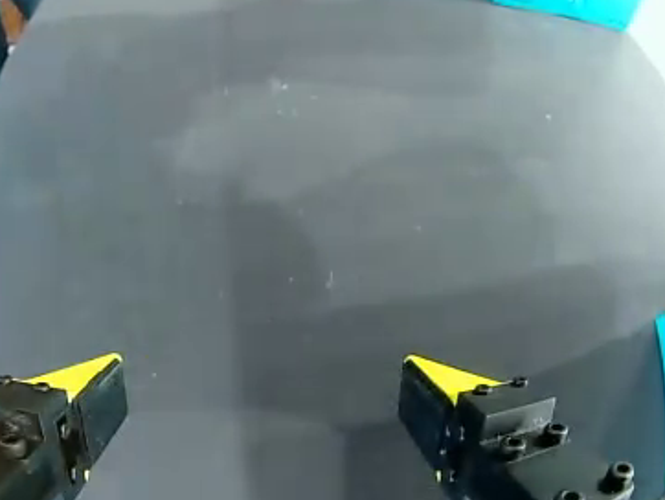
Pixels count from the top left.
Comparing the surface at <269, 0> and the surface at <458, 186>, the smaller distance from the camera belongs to the surface at <458, 186>.
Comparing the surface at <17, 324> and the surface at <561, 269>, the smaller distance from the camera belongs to the surface at <17, 324>.
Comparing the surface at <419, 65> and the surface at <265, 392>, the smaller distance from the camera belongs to the surface at <265, 392>.
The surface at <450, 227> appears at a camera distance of 271 mm.
